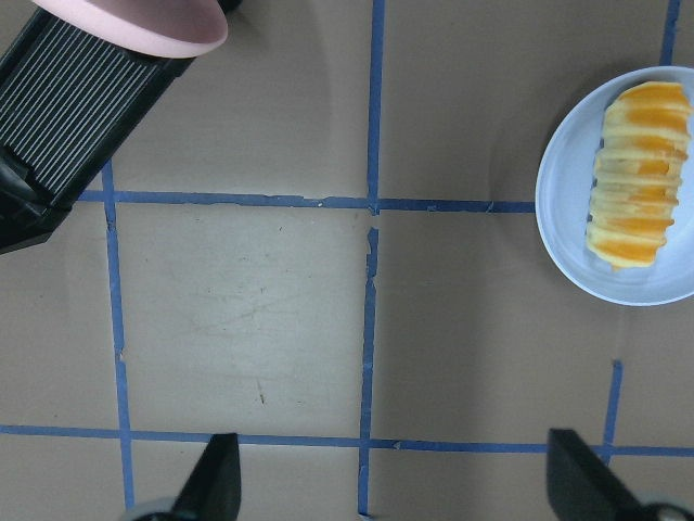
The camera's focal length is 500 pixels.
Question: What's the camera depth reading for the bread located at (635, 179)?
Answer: around 396 millimeters

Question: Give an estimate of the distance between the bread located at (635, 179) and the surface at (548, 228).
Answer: around 76 millimeters

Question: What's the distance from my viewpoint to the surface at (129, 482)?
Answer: around 514 millimeters

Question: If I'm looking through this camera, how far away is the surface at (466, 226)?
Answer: around 454 millimeters

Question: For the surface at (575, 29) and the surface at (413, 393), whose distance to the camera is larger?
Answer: the surface at (413, 393)

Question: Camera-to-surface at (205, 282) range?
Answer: around 469 millimeters

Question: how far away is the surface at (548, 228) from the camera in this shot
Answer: around 437 millimeters

